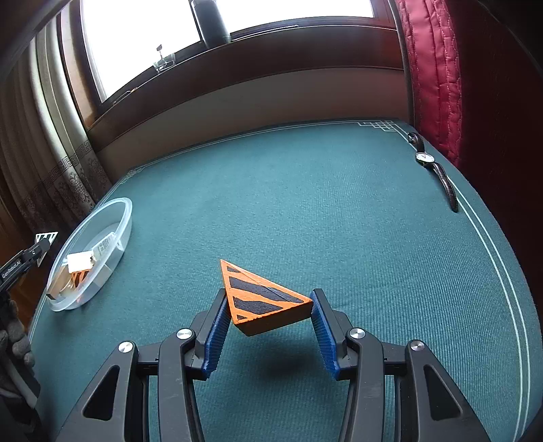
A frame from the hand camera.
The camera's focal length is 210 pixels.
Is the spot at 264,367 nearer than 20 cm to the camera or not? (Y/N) Y
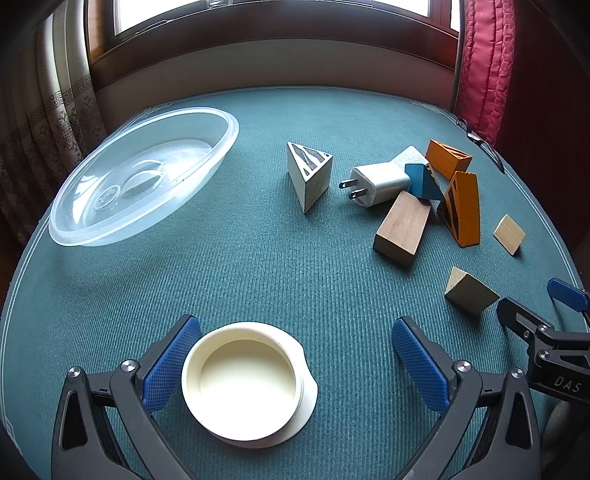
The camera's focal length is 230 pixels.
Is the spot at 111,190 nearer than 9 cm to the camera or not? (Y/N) N
